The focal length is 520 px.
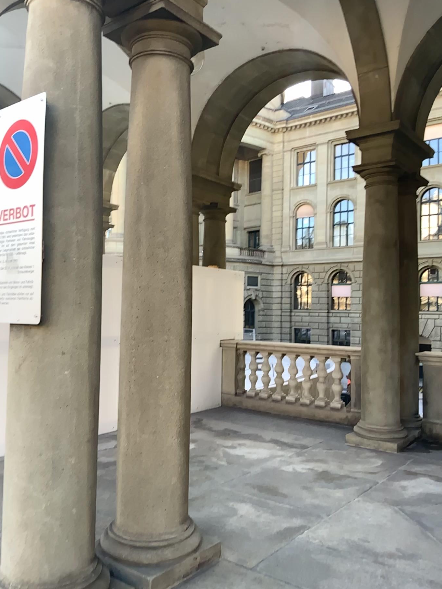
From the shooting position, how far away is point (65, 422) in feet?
7.67

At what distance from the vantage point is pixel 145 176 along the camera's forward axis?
2.91 m

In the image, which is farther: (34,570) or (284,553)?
(284,553)

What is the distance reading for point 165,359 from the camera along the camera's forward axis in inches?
112

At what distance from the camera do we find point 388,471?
15.1 feet

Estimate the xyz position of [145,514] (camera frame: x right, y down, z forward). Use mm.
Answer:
(-409, 1201, 2840)

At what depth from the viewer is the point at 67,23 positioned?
239 centimetres

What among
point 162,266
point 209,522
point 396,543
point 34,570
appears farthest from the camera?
point 209,522

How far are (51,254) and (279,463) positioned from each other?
10.6ft

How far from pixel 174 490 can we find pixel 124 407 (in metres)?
0.54

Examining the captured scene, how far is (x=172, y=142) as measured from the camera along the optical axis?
2.87 meters

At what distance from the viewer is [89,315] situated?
2403 millimetres

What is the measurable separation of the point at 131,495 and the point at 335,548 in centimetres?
127

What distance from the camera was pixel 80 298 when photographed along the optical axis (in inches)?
93.7

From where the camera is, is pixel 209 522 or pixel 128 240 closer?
pixel 128 240

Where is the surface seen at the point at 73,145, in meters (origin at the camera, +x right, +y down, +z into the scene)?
(-0.68, -0.68, 2.36)

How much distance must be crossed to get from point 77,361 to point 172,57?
179 centimetres

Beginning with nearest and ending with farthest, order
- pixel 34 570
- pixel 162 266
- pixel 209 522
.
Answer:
pixel 34 570
pixel 162 266
pixel 209 522

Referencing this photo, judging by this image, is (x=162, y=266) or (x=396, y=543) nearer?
(x=162, y=266)

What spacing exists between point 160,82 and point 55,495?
2207mm

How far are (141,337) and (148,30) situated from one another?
1.72 metres

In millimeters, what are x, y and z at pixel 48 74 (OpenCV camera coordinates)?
(-797, -1017, 2380)

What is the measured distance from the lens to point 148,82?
2.92 metres
